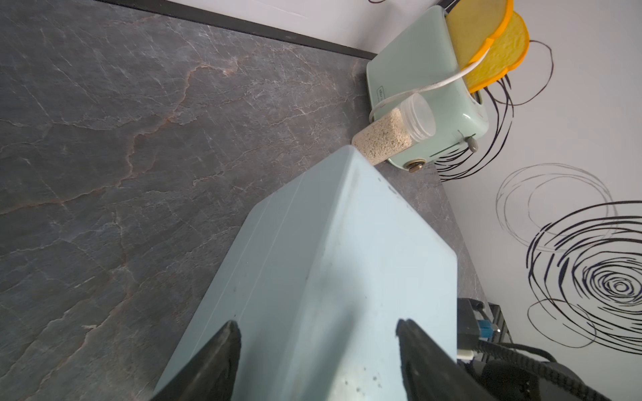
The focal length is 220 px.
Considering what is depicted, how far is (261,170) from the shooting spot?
0.28m

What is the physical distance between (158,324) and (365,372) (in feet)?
0.59

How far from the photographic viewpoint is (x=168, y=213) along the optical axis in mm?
209

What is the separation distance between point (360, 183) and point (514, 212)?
2.131ft

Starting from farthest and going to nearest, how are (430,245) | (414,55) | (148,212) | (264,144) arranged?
(414,55), (264,144), (148,212), (430,245)

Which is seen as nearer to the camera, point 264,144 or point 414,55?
point 264,144

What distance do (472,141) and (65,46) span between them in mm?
496

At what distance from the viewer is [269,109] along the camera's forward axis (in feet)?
1.02

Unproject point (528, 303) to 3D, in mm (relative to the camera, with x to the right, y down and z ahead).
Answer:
(557, 252, 594)

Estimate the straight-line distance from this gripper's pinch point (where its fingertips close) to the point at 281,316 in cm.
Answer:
1.7

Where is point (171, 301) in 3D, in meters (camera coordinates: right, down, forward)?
(-0.128, 0.081, 0.195)

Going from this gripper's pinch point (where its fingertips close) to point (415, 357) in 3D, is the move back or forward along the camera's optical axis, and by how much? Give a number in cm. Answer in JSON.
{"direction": "back", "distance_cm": 1.8}

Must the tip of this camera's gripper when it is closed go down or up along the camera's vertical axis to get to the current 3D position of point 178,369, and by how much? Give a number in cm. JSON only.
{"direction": "down", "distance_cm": 6.1}

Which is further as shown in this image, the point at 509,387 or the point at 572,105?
the point at 572,105

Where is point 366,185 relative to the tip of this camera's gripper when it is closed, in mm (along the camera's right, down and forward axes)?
(28, -60, 35)

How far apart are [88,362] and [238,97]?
0.27 metres

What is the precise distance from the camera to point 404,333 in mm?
88

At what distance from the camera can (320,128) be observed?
0.37 m

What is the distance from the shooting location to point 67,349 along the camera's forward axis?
154 mm

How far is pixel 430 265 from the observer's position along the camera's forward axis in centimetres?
15.5

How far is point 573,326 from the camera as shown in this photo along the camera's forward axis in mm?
542

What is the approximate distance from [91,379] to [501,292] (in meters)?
0.84

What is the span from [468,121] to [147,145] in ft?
1.38

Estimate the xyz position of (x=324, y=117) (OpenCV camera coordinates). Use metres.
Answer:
(0.010, -0.136, 0.380)

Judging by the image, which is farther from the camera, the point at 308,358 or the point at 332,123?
the point at 332,123

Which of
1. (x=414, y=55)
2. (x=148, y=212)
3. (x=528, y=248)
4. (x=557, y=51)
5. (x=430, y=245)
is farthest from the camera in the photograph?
(x=528, y=248)

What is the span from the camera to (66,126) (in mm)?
180
